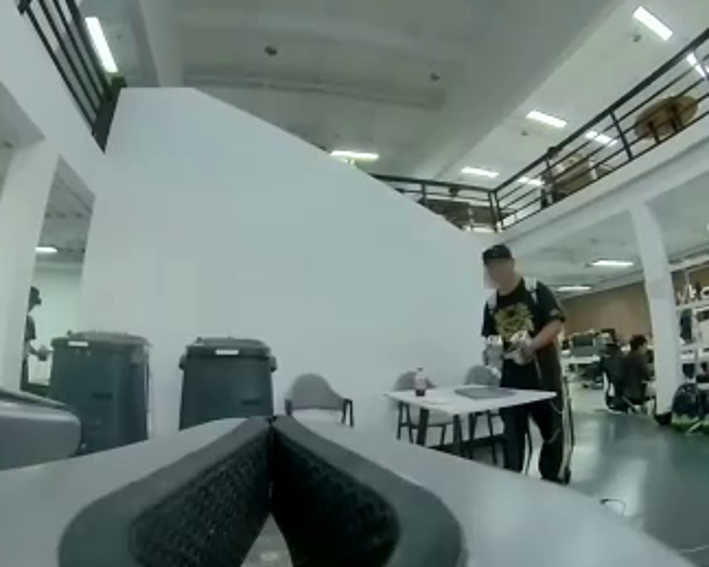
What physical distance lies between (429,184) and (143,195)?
4.340m

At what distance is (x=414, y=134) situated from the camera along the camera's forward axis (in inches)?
289.01

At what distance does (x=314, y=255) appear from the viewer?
285.5cm

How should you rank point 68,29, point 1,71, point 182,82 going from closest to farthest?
1. point 1,71
2. point 68,29
3. point 182,82

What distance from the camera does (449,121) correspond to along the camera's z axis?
653.2 cm

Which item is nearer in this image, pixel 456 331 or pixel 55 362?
pixel 55 362

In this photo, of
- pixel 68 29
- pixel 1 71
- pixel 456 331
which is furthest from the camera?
pixel 456 331

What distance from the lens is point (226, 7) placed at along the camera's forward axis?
3.849 metres

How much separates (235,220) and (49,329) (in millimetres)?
3996

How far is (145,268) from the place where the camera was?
231.5 cm

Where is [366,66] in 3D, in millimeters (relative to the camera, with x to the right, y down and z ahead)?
(384, -3944, 5466)

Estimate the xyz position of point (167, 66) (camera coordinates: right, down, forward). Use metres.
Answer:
(-2.863, -3.537, 4.103)

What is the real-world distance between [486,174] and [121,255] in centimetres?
836.6

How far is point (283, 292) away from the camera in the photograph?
269.6 cm

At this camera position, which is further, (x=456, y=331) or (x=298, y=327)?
(x=456, y=331)

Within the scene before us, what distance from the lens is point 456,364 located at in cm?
320.7

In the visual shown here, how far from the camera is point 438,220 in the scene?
347.3 centimetres

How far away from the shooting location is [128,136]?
2.448 meters

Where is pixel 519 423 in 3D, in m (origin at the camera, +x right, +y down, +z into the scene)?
(1.004, 0.826, 1.913)

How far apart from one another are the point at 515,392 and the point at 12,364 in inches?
113.74

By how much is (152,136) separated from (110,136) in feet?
1.415

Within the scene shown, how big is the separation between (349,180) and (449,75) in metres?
4.472

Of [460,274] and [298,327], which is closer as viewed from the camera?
[298,327]
